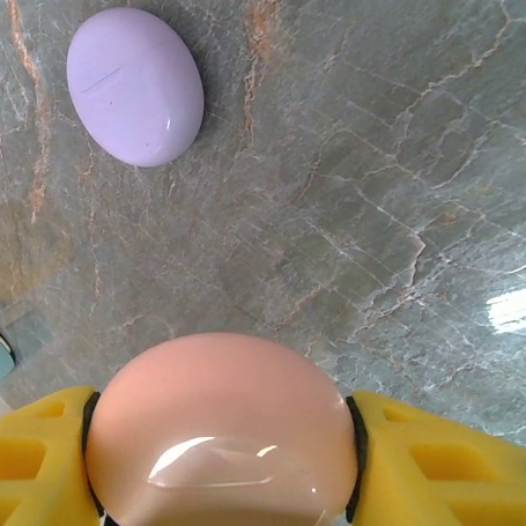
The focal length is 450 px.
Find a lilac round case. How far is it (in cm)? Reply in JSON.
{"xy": [134, 80], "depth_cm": 13.1}
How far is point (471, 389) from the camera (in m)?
0.147
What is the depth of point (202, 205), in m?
0.173
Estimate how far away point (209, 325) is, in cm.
21.1
